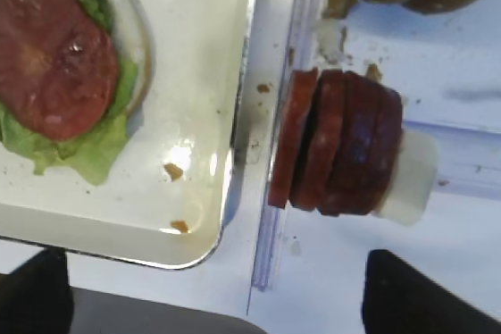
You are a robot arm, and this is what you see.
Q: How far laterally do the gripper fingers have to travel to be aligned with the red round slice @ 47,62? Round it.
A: 3 in left
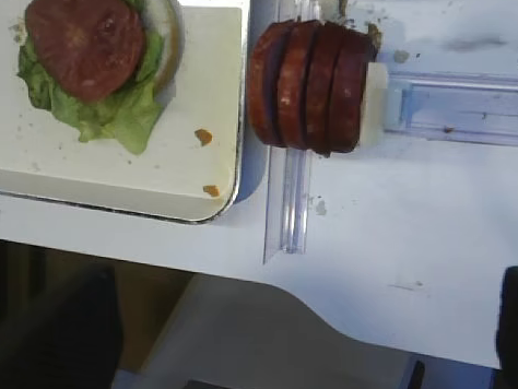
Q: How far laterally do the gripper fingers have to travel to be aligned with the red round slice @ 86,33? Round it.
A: 5 in left
